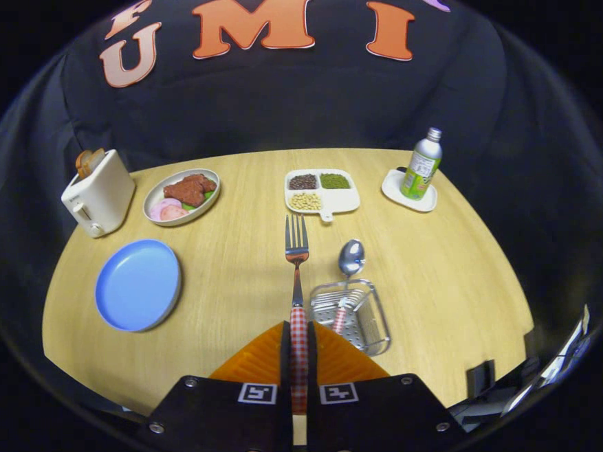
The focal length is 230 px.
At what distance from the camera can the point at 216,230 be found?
0.428 metres

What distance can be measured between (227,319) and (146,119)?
31.80 inches

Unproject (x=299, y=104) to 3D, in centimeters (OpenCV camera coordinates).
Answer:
(-0.5, -42.6, 59.2)

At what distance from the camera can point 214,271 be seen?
0.362 m

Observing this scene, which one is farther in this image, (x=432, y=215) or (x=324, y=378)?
(x=432, y=215)

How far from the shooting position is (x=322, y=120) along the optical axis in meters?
0.641

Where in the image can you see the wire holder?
(350, 316)

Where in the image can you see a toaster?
(98,192)

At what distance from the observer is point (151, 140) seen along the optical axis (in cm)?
66.2

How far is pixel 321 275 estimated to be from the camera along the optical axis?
35.2 centimetres

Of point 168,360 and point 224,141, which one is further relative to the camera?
point 224,141

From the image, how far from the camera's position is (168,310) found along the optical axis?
28.3cm

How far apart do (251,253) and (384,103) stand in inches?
25.22

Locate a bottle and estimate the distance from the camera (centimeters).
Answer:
(423,165), 39.6 centimeters

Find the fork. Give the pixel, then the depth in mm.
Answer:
(297, 257), 217 mm

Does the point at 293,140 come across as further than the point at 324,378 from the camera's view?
Yes

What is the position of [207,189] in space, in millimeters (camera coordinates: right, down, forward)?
(-222, -102, 495)

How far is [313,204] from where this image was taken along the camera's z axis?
0.453 m

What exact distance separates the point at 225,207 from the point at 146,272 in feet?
0.766

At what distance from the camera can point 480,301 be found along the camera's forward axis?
29.1 centimetres

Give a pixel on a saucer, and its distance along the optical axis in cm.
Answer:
(395, 194), 47.7 cm

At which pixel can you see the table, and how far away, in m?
(238, 280), 0.349 m

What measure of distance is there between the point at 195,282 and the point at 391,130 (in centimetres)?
76.2
